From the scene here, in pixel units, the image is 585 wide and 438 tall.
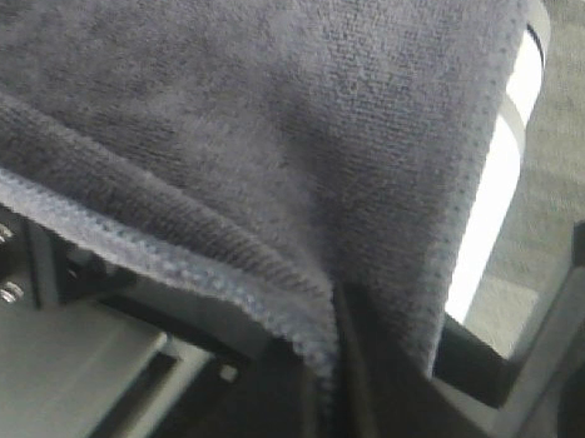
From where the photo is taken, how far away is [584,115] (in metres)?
1.11

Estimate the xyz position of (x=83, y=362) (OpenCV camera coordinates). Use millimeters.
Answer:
(-136, 93, 430)

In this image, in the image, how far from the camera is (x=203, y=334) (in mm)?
392

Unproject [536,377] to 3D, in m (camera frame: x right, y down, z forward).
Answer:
(0.091, 0.059, 0.235)

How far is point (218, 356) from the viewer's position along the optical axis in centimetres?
40.6

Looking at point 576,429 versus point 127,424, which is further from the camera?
point 127,424

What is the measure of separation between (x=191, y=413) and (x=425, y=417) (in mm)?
349

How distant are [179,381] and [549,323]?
0.27m

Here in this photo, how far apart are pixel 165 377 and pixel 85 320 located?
2.59 inches

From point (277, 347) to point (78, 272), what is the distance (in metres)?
0.28

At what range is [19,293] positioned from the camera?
0.35m

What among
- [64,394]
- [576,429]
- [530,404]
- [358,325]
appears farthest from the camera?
[64,394]

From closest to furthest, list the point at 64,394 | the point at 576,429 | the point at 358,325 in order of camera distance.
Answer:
the point at 358,325 → the point at 576,429 → the point at 64,394

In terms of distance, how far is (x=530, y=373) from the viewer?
0.769 ft

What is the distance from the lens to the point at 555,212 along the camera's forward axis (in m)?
1.23

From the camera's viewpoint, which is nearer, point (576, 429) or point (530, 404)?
point (576, 429)

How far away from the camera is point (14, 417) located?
0.41 m

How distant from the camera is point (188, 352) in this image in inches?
17.18

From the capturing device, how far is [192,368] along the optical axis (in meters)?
0.43

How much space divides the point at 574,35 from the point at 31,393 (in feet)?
3.26

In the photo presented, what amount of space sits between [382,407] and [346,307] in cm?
3.0

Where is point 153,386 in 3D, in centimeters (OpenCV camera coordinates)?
(-9.4, 11.3, 44.4)

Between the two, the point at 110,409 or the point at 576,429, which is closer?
the point at 576,429
